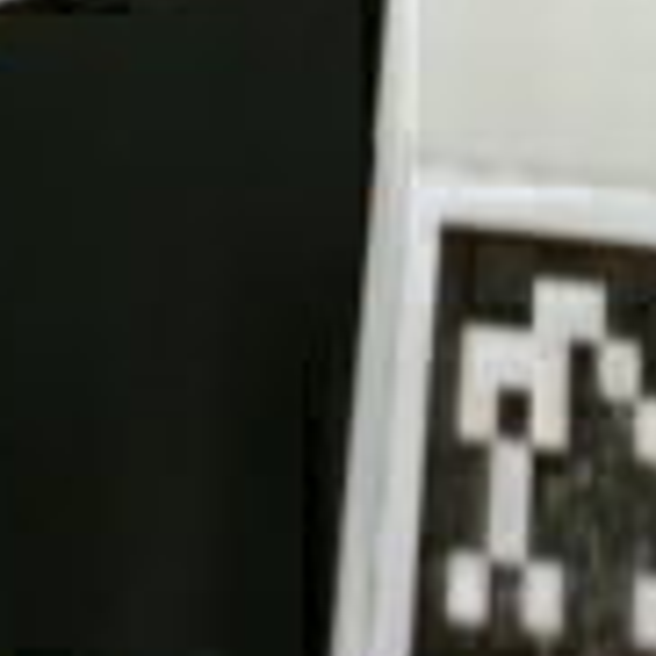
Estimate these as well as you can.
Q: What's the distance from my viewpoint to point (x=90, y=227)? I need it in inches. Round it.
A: It's 5 in away.
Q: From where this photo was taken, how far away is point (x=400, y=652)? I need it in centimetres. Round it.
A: About 8 cm from the camera.
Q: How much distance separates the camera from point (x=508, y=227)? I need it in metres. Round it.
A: It's roughly 0.08 m from the lens.
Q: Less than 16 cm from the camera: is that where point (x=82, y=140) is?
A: yep
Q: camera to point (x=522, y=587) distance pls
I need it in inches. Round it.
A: I'd estimate 3 in.
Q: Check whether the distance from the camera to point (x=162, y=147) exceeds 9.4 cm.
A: yep
